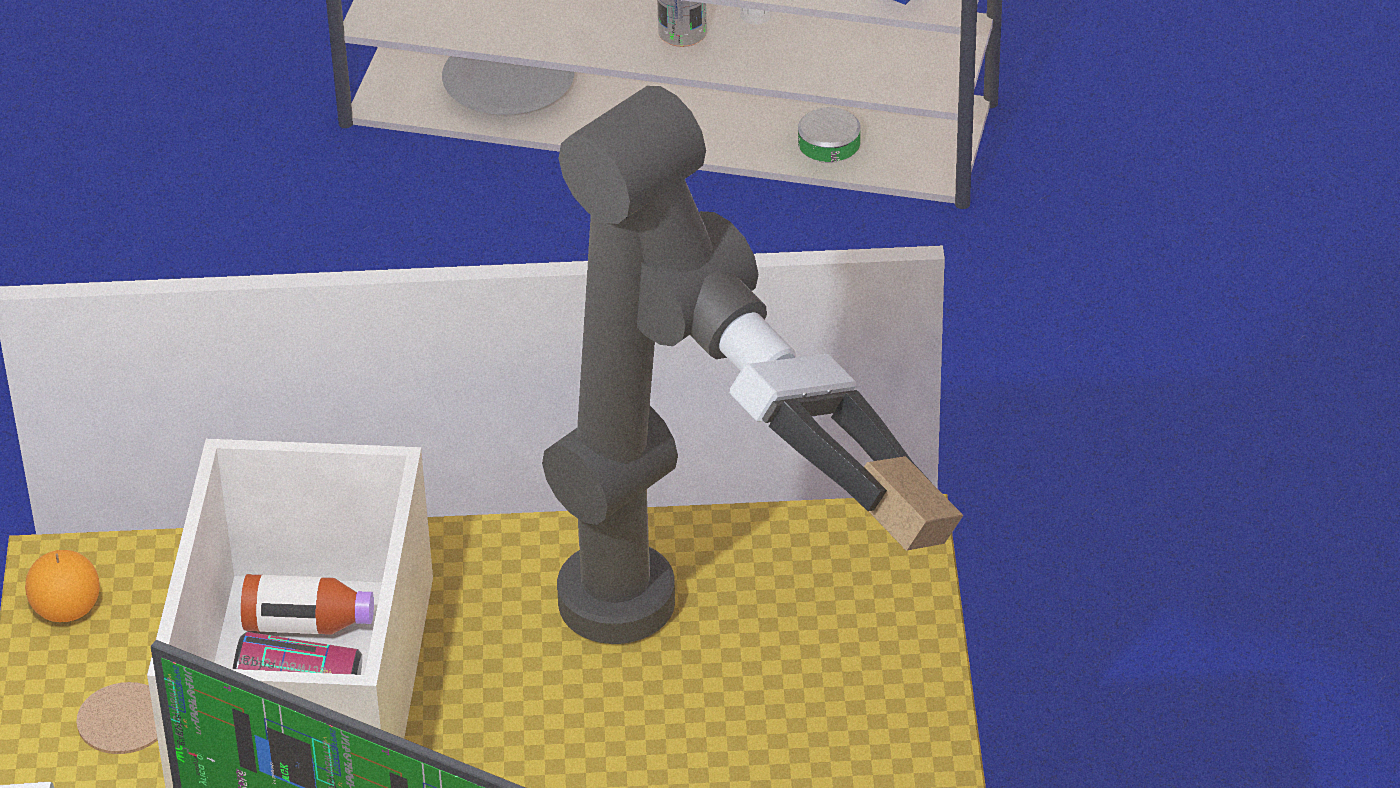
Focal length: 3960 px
* **viewer distance to the bottle at (302, 604):** 3.66 m
* **depth of the coaster at (118, 719):** 3.62 m
* **the spot at pixel (1059, 491) or the spot at pixel (671, 324) farther away:** The spot at pixel (1059, 491)
* **the box at (912, 505) depth (from camera):** 3.25 m
